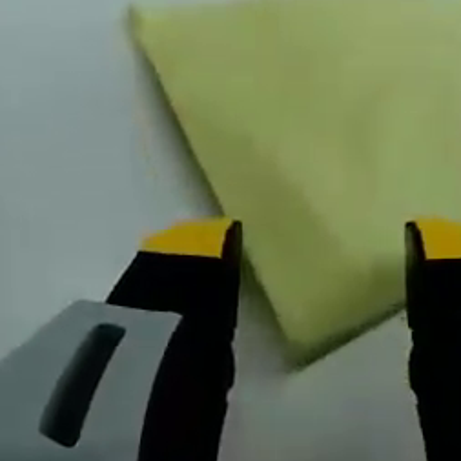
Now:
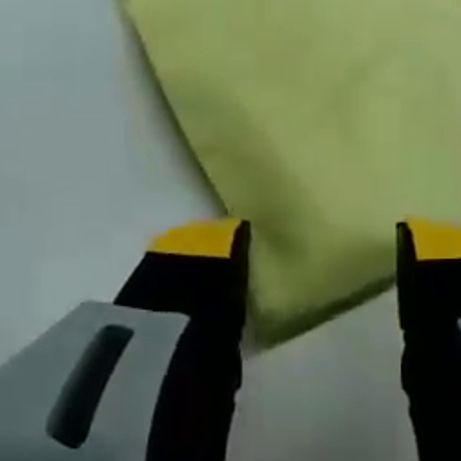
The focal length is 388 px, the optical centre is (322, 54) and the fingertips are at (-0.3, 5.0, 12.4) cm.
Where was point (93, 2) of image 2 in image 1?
[102, 29]
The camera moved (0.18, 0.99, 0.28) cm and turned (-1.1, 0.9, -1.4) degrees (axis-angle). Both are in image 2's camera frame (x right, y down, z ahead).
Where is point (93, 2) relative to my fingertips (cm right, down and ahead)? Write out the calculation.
Match in image 1: (102, 29)
Lens distortion: too large to triangulate
Depth by eye: about 20.9 cm
Right of the camera: about -14.2 cm
Down from the camera: about -3.2 cm
Offset = (right, down, depth) - fingertips = (-14.2, -3.2, 20.9) - (-0.3, 5.0, 12.4) = (-13.9, -8.2, 8.5) cm
Is that point where the fingertips would close? no
